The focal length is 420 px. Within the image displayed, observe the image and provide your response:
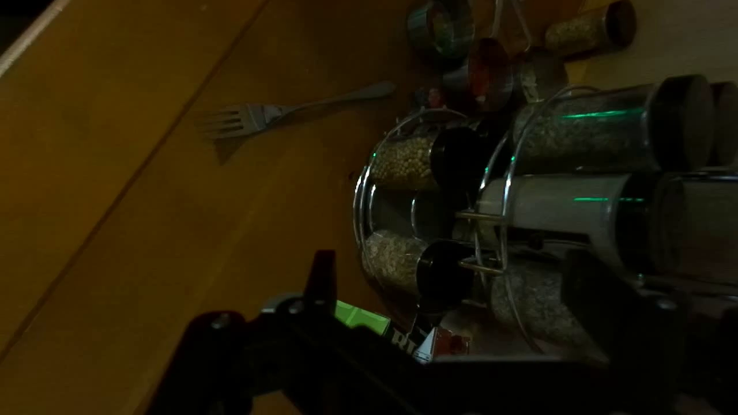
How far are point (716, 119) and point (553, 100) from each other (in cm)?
8.4

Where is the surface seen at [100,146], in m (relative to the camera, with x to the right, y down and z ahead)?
(-0.163, -0.038, 0.254)

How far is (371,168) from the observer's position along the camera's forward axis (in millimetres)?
356

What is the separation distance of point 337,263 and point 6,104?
0.237 metres

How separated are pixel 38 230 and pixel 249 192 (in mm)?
125

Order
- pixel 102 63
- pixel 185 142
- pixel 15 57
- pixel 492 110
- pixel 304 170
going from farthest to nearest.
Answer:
pixel 492 110, pixel 304 170, pixel 185 142, pixel 102 63, pixel 15 57

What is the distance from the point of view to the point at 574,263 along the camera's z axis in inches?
5.89

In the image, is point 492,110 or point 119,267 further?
point 492,110

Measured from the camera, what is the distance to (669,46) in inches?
18.00

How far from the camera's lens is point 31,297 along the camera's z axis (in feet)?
0.786

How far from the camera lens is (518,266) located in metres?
0.258

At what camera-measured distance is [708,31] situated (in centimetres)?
43.9

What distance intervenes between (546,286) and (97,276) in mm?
268

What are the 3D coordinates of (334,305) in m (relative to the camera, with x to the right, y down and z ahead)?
(-0.013, 0.034, 0.148)

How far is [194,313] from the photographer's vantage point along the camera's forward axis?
29.4 centimetres

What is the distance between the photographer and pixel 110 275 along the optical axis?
263 millimetres

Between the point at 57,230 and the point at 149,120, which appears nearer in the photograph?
the point at 57,230

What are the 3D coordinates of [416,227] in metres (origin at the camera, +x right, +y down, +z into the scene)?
(0.038, 0.015, 0.362)

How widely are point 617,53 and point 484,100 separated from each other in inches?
7.25

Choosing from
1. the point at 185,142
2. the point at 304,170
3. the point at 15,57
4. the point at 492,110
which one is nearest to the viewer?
the point at 15,57

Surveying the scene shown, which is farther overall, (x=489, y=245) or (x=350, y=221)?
(x=350, y=221)

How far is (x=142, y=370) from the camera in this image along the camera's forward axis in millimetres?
277

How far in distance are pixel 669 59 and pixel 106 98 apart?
1.714 ft
